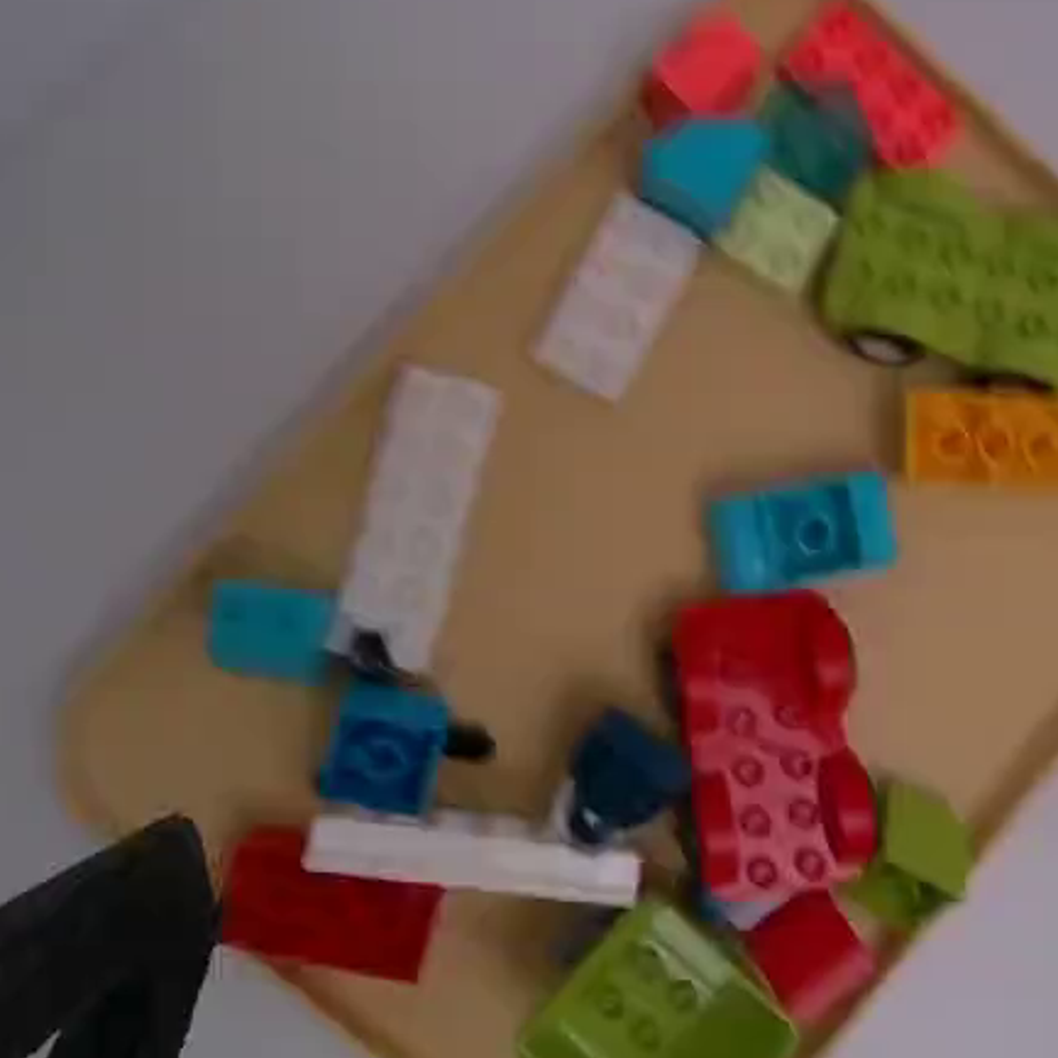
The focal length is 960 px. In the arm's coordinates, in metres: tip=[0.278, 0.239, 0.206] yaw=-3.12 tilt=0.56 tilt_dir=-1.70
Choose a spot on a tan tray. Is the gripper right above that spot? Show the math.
Tan tray: at (565, 475)
Spot straight below the gripper: (610, 688)
Gap right in the picture: about -0.015 m
Gap up in the picture: about 0.072 m
Picture right, in the arm's axes = (cos(yaw), sin(yaw)) = (cos(-3.12), sin(-3.12)) = (-1.000, -0.022)
Picture up, in the arm's axes = (-sin(yaw), cos(yaw)) = (0.022, -1.000)
Move = gap right * picture right + gap up * picture up = -0.015 * (-1.000, -0.022) + 0.072 * (0.022, -1.000) = (0.017, -0.072) m
Goal = tip + move = (0.278, 0.239) + (0.017, -0.072) = (0.295, 0.167) m
Distance to move = sqrt(0.017^2 + (-0.072)^2) = 0.074 m
Lined up (within 0.02 m)? 0.074 >= 0.02, so no
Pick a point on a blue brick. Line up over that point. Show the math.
Blue brick: at (805, 531)
Spot straight below the gripper: (610, 688)
Gap right in the picture: about 0.063 m
Gap up in the picture: about 0.053 m
Picture right, in the arm's axes = (cos(yaw), sin(yaw)) = (cos(-3.12), sin(-3.12)) = (-1.000, -0.022)
Picture up, in the arm's axes = (-sin(yaw), cos(yaw)) = (0.022, -1.000)
Move = gap right * picture right + gap up * picture up = 0.063 * (-1.000, -0.022) + 0.053 * (0.022, -1.000) = (-0.062, -0.054) m
Goal = tip + move = (0.278, 0.239) + (-0.062, -0.054) = (0.216, 0.185) m
Distance to move = sqrt((-0.062)^2 + (-0.054)^2) = 0.082 m
Lined up before the move (within 0.02 m)? 0.082 >= 0.02, so no
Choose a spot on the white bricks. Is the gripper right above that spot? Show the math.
White bricks: at (414, 511)
Spot straight below the gripper: (610, 688)
Gap right in the picture: about -0.066 m
Gap up in the picture: about 0.058 m
Picture right, in the arm's axes = (cos(yaw), sin(yaw)) = (cos(-3.12), sin(-3.12)) = (-1.000, -0.022)
Picture up, in the arm's axes = (-sin(yaw), cos(yaw)) = (0.022, -1.000)
Move = gap right * picture right + gap up * picture up = -0.066 * (-1.000, -0.022) + 0.058 * (0.022, -1.000) = (0.067, -0.057) m
Goal = tip + move = (0.278, 0.239) + (0.067, -0.057) = (0.345, 0.182) m
Distance to move = sqrt(0.067^2 + (-0.057)^2) = 0.088 m
Lined up (within 0.02 m)? 0.088 >= 0.02, so no
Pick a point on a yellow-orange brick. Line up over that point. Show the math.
Yellow-orange brick: at (993, 438)
Spot straight below the gripper: (610, 688)
Gap right in the picture: about 0.129 m
Gap up in the picture: about 0.084 m
Picture right, in the arm's axes = (cos(yaw), sin(yaw)) = (cos(-3.12), sin(-3.12)) = (-1.000, -0.022)
Picture up, in the arm's axes = (-sin(yaw), cos(yaw)) = (0.022, -1.000)
Move = gap right * picture right + gap up * picture up = 0.129 * (-1.000, -0.022) + 0.084 * (0.022, -1.000) = (-0.127, -0.087) m
Goal = tip + move = (0.278, 0.239) + (-0.127, -0.087) = (0.151, 0.152) m
Distance to move = sqrt((-0.127)^2 + (-0.087)^2) = 0.154 m
Lined up before the move (within 0.02 m)? 0.154 >= 0.02, so no
